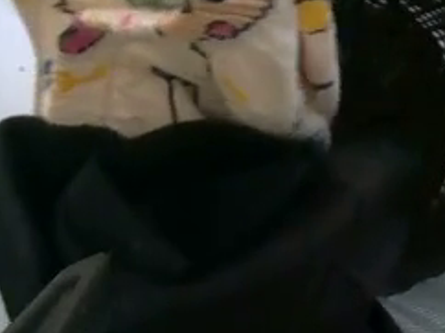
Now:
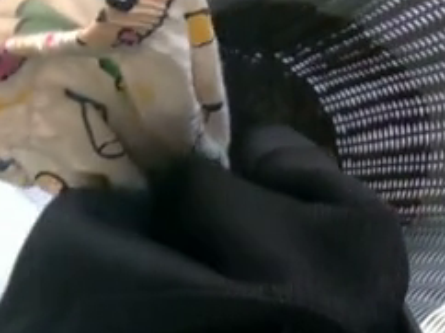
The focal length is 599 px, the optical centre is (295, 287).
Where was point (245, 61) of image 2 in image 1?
[366, 6]
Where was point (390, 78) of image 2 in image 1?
out of view
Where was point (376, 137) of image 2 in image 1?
out of view
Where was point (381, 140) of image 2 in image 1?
out of view
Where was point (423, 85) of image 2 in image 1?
out of view
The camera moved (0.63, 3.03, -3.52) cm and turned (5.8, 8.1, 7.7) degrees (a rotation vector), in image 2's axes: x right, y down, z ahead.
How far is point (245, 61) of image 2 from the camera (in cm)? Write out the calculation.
Match in image 1: (366, 6)
Lens distortion: small
With the camera's turn undone = (366, 6) rotated by (-5.8, -8.1, -7.7) degrees = (247, 76)
Shift in y = 76 - 61 = 15 px
Pixels from centre = 76 - 287 = -211 px
Depth = (focal length × move down - pixels from centre × move ahead) / shift = (599 × 3.03 - (-211) × (-3.52)) / 15 = (1814.97 - 742.72) / 15 = 1072.25 / 15 = 71.5 cm
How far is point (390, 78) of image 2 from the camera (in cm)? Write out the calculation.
Match in image 1: out of view, so can't triangulate
Depth by eye ≈ 68.3 cm
